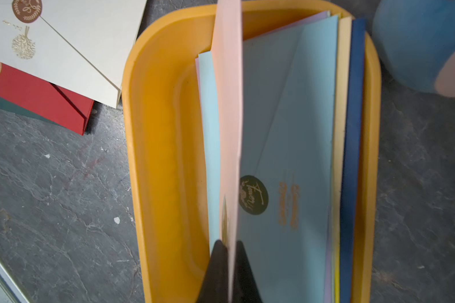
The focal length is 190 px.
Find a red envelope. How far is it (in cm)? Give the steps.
Location: (47, 99)
Edge pixels: (18, 105), (31, 75)
Size in the image = √((31 - 18)² + (105 - 75)²) = 33 px
Physical size ≈ 3.3 cm
Depth = focal length · physical size / size in the image = 190 · 3.3 / 33 = 19.0 cm
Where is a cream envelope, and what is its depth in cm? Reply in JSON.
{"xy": [53, 21], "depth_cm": 18.6}
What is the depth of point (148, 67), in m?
0.14
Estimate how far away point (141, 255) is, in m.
0.15
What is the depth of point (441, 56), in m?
0.11
